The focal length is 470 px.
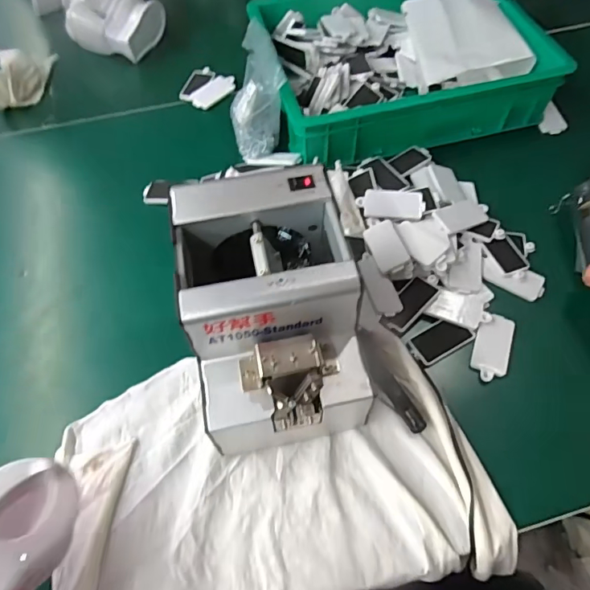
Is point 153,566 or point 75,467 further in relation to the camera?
point 75,467

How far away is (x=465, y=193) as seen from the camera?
20.85 inches

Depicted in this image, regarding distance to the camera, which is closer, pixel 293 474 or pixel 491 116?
pixel 293 474

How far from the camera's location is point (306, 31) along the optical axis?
2.011 ft

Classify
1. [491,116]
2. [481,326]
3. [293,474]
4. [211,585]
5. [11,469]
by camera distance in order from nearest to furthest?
[11,469] < [211,585] < [293,474] < [481,326] < [491,116]

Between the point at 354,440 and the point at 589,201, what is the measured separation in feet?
1.107

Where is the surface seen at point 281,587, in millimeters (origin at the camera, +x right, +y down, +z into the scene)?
(-10, 217, 348)

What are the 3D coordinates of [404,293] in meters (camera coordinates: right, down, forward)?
(0.109, -0.001, 0.461)

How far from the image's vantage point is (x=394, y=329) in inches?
17.56

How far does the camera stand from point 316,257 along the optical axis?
1.350ft

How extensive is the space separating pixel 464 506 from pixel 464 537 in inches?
0.88

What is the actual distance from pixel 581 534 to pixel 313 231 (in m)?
0.789

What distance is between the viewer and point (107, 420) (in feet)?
1.362

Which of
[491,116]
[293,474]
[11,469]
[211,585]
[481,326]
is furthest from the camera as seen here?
[491,116]

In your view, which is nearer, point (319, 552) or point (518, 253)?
point (319, 552)

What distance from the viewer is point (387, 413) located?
16.03 inches

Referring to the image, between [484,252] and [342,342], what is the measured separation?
21.8 cm

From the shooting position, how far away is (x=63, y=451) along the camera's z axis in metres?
0.399

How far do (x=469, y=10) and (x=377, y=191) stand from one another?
0.978 feet

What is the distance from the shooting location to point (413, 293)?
1.512ft

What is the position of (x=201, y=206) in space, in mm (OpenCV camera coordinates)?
(-71, -67, 357)

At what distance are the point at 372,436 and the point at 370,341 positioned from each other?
85mm

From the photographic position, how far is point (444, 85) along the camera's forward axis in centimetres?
60.5
